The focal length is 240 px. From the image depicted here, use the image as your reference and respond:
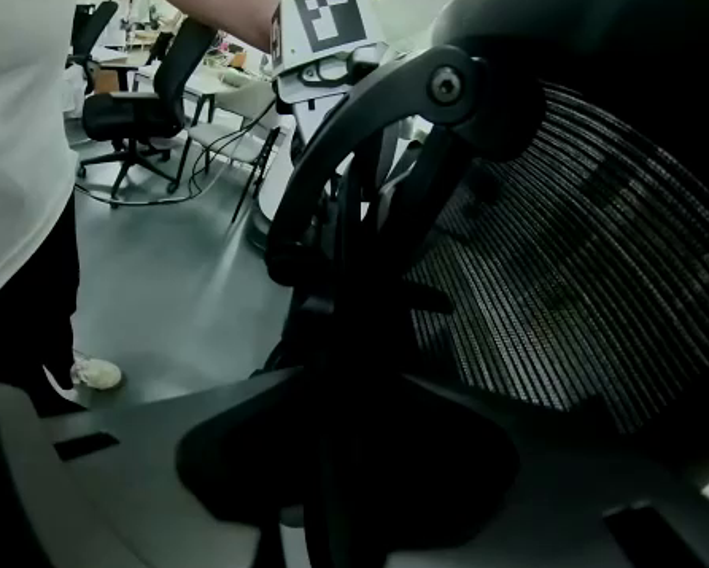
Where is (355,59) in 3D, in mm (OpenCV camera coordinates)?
(1, -183, 148)

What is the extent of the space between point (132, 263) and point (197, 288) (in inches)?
13.81

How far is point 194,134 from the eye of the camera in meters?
0.995

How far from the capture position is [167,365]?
800 mm

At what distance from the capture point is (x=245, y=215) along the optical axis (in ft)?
4.926

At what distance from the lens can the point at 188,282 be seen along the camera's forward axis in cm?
103.5

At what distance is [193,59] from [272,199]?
84.6 centimetres

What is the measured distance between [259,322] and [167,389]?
504 mm

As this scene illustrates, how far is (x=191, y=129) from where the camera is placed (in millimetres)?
1007

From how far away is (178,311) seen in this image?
940mm

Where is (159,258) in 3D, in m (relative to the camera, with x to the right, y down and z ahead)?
(-0.971, -0.101, 1.003)

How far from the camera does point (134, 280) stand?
2.873ft

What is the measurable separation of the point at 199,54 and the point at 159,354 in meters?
1.378

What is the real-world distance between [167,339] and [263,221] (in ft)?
2.453

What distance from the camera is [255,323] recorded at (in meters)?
1.119

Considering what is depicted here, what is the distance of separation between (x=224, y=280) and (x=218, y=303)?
0.139m

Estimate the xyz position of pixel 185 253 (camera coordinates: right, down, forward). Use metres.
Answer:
(-0.885, -0.138, 1.097)

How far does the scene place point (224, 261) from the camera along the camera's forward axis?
47.81 inches
